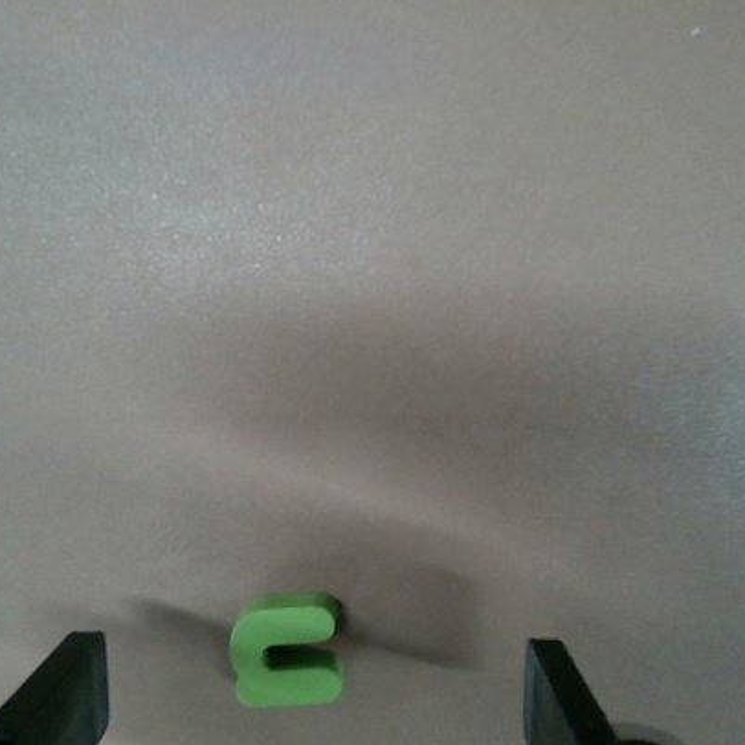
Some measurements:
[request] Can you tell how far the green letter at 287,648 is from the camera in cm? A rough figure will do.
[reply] 17 cm
